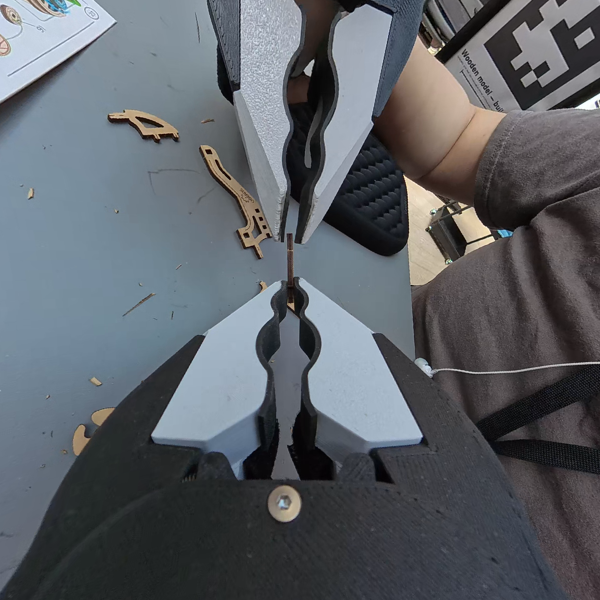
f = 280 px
[INFO] the point at (x=352, y=382) vs the grey table at (x=66, y=299) farther: grey table at (x=66, y=299)
[INFO] which nearer the point at (x=139, y=134) or the point at (x=462, y=270): point at (x=139, y=134)
[INFO] measured depth of the point at (x=170, y=361) (centimeters): 8.4
[INFO] the grey table at (x=66, y=299) to the point at (x=574, y=565) dist (centimeters): 33.3
[INFO] the point at (x=546, y=94) distance to camera (centimeters): 55.8
[INFO] Euclidean the point at (x=462, y=270)–the point at (x=517, y=131) (centimeters): 14.5
[INFO] distance between the point at (x=352, y=382) and the point at (x=139, y=134) (centimeters): 17.5
[INFO] nearer of the point at (x=574, y=565) and the point at (x=517, y=131): point at (x=574, y=565)
